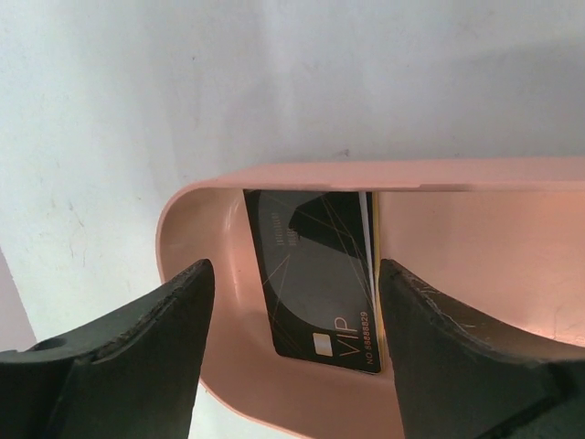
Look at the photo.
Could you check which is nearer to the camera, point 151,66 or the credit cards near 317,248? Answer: credit cards near 317,248
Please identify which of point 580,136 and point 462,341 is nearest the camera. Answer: point 462,341
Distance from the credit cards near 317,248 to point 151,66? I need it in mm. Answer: 120
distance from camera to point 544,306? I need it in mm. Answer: 132
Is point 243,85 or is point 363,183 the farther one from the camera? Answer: point 243,85
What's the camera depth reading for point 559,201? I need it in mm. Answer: 121
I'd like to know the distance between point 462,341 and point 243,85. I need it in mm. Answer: 135
